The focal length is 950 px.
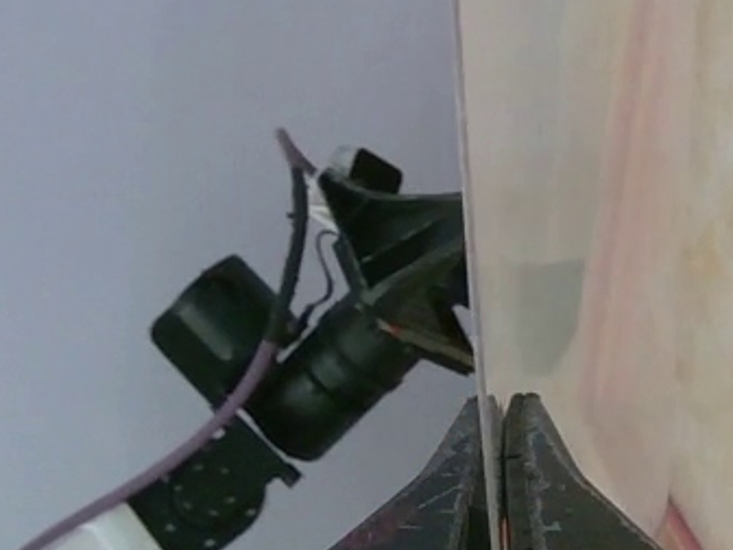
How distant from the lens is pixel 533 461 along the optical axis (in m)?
0.110

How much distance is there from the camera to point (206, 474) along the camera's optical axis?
505 millimetres

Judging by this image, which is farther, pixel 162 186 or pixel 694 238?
pixel 162 186

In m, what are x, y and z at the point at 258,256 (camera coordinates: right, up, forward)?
(-0.076, 0.014, 0.722)

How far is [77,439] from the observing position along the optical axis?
74.2 centimetres

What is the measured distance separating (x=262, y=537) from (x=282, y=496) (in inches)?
1.45

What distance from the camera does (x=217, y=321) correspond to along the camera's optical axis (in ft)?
1.716

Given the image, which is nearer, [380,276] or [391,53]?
[380,276]

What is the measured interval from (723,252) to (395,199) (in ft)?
0.583

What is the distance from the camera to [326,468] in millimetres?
751

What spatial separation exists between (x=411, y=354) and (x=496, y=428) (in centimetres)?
36.0

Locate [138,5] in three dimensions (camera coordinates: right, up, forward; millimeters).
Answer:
(-154, 187, 690)

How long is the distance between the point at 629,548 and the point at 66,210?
0.674 m

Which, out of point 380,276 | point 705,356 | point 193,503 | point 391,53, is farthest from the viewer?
point 391,53

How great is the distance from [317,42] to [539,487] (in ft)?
2.063

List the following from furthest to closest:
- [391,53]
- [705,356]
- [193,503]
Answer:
[391,53]
[193,503]
[705,356]

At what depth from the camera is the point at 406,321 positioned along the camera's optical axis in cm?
46.2

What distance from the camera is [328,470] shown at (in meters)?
0.753

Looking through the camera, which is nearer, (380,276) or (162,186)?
(380,276)

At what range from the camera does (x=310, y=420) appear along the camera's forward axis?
51.9 centimetres

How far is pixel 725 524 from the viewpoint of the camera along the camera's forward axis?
1.135ft

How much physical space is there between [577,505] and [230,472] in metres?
0.428

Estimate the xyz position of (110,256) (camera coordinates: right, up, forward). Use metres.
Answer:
(-0.180, 0.013, 0.719)
